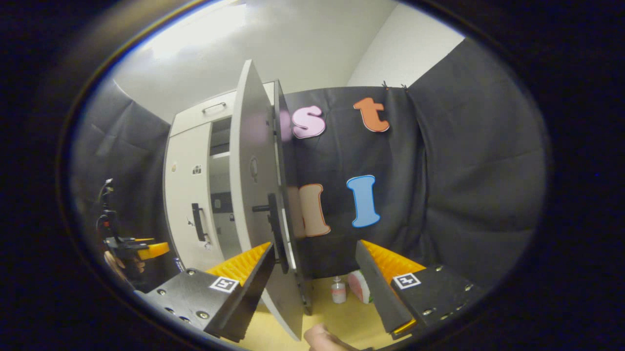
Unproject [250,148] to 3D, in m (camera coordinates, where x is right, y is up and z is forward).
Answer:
(-0.104, 0.057, 0.237)

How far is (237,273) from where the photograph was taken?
0.274 ft

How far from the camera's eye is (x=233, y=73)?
1350mm

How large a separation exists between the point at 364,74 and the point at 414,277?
7.072 ft

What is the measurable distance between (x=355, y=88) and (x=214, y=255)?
1.226 meters

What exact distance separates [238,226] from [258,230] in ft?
0.145

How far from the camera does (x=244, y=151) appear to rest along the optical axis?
21.0 cm

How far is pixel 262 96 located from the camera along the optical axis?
33.9cm

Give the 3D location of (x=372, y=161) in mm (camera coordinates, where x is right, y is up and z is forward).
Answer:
(314, 106, 783)

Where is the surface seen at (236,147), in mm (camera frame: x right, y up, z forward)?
(-104, 49, 190)

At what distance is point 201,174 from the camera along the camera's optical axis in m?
0.390

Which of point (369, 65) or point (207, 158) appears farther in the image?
point (369, 65)

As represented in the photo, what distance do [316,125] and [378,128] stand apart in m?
0.355

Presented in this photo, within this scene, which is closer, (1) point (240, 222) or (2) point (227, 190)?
(1) point (240, 222)

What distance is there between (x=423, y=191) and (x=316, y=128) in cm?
72.7

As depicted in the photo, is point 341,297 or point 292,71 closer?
point 341,297

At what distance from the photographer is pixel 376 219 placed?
75.2 cm

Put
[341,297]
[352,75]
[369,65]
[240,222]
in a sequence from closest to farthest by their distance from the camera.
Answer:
[240,222] < [341,297] < [369,65] < [352,75]

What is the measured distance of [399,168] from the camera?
2.487 feet

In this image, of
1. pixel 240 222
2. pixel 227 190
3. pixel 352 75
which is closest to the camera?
pixel 240 222

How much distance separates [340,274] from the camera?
0.745 meters

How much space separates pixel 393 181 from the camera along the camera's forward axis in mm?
761

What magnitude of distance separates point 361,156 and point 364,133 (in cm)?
15.4
